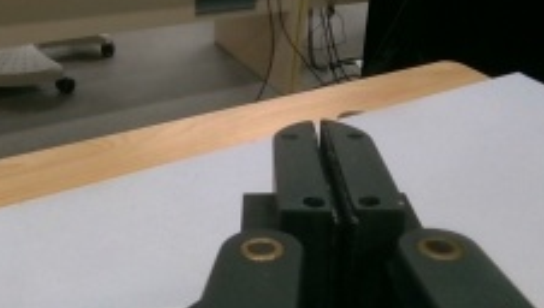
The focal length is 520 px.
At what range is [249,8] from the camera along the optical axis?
166.3 cm

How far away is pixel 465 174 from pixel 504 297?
43.2 centimetres

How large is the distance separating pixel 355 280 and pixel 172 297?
0.27 meters

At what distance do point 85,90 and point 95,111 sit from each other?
168 millimetres

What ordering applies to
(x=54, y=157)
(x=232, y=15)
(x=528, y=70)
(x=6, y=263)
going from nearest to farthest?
(x=6, y=263) < (x=54, y=157) < (x=528, y=70) < (x=232, y=15)

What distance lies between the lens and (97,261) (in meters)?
0.34

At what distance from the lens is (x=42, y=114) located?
166.0cm

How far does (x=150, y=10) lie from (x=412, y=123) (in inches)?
45.45

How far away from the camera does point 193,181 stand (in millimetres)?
425

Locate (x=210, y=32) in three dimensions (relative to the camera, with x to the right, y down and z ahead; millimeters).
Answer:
(-283, -561, 2386)

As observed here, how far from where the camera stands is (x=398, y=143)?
505 mm

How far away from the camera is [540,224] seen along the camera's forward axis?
418 millimetres

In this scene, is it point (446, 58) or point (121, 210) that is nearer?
point (121, 210)

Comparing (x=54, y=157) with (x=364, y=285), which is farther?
(x=54, y=157)

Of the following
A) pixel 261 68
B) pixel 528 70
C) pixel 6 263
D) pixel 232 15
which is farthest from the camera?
pixel 261 68

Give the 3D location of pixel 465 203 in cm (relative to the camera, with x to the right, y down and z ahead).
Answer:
(15.9, 4.0, 43.3)

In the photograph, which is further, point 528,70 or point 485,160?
point 528,70

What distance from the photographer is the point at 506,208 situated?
0.43 m

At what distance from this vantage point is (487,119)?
1.844 feet

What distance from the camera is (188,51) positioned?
7.133ft

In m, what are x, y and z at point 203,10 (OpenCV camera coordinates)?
(-0.212, -0.442, 1.592)

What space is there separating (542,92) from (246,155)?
15.62 inches

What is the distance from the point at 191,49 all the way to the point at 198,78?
0.28 meters
